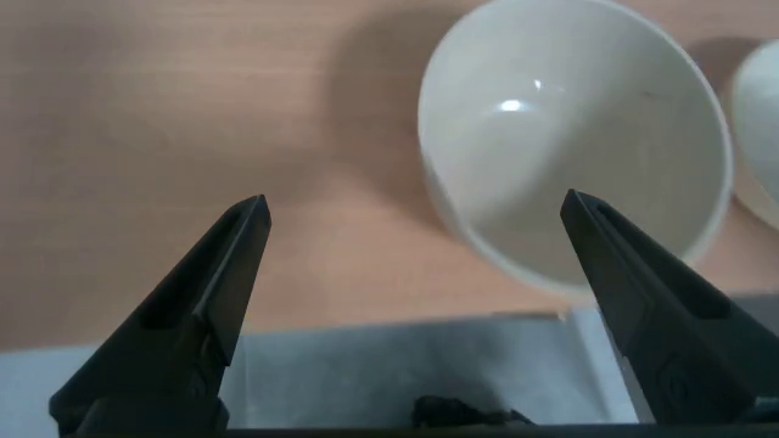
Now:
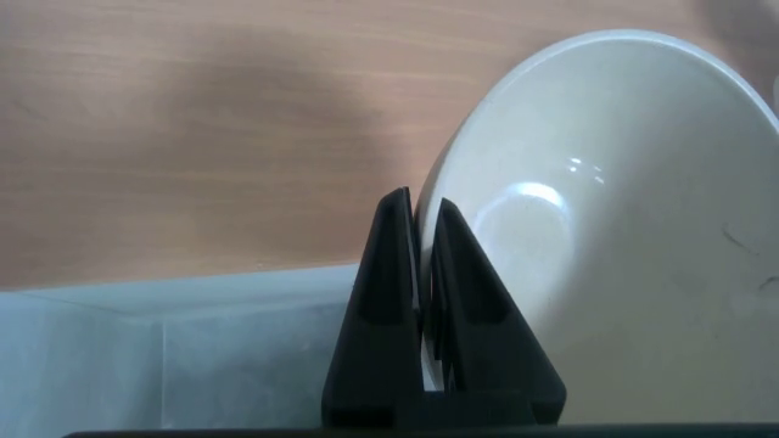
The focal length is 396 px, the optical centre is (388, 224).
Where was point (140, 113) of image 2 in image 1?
[220, 143]
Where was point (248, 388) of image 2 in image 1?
[328, 379]
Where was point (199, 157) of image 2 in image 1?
[284, 193]
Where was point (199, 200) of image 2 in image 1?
[285, 246]
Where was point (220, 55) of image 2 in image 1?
[305, 65]
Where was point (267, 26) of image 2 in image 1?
[357, 24]
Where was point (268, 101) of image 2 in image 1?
[361, 119]
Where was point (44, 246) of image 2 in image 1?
[126, 304]
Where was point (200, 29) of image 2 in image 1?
[281, 35]
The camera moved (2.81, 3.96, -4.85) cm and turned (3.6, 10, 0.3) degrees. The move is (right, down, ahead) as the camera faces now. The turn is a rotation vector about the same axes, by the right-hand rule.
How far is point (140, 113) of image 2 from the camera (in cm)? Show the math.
In image 1: (220, 143)
Lens distortion: small
Without the rotation = (220, 143) rotated by (-3.6, -10, -0.3) degrees = (133, 163)
Shift in y = 163 − 113 = 50 px
Pixels from centre = 163 − 224 = -61 px
Depth = (focal length × move down − pixels from centre × move ahead) / shift = (396 × 3.96 − (-61) × (-4.85)) / 50 = (1568.16 − 295.85) / 50 = 1272.31 / 50 = 25.4 cm
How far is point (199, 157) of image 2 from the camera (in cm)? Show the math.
In image 1: (284, 193)
Lens distortion: small
Without the rotation = (284, 193) rotated by (-3.6, -10, -0.3) degrees = (206, 218)
Shift in y = 218 − 157 = 61 px
Pixels from centre = 218 − 224 = -6 px
Depth = (focal length × move down − pixels from centre × move ahead) / shift = (396 × 3.96 − (-6) × (-4.85)) / 61 = (1568.16 − 29.1) / 61 = 1539.06 / 61 = 25.2 cm
